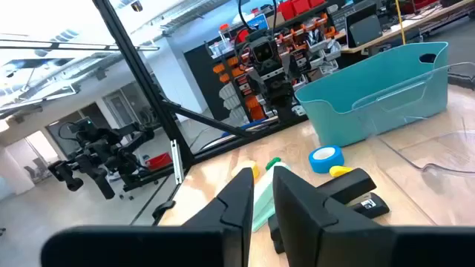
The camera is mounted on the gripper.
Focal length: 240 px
<question>Fingertips to the blue tape roll at x=325, y=156: how far? Answer in a sentence.</question>
<answer>Measured at the fingertips, my distance to the blue tape roll at x=325, y=156 is 384 mm.</answer>
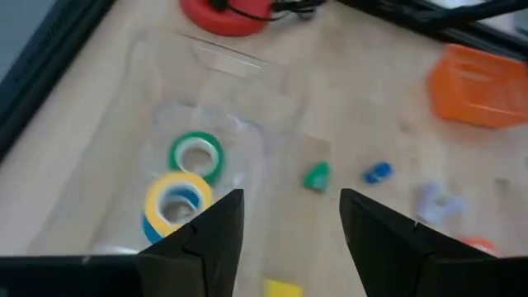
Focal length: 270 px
<question>Fingertips to the yellow tape at x=175, y=180: how far? Answer in a sentence.</question>
<answer>Measured at the fingertips, my distance to the yellow tape at x=175, y=180 is 169 mm.</answer>
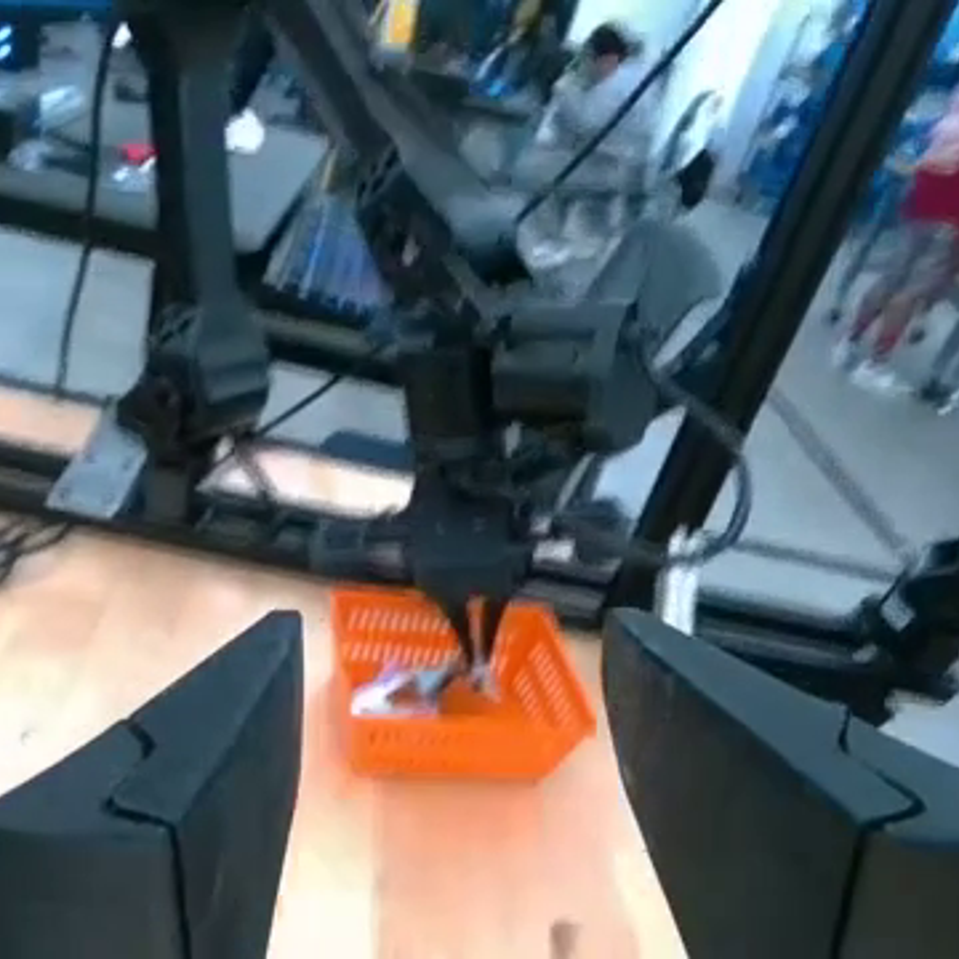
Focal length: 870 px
<question>Fingertips to the orange basket at x=507, y=736: how far? Answer in a sentence.</question>
<answer>Measured at the fingertips, my distance to the orange basket at x=507, y=736 is 409 mm.</answer>
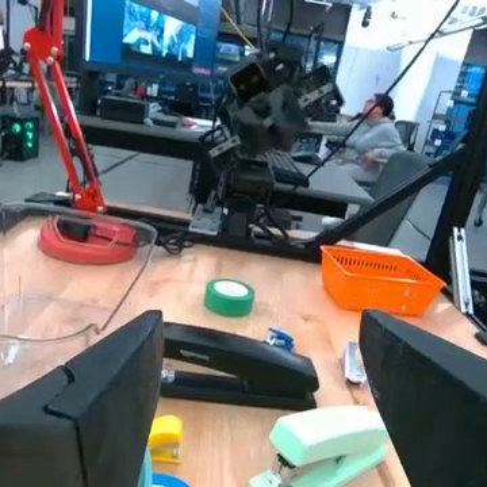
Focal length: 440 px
<question>Fingertips to the black stapler at x=272, y=383: how far? Answer in a sentence.</question>
<answer>Measured at the fingertips, my distance to the black stapler at x=272, y=383 is 295 mm.</answer>
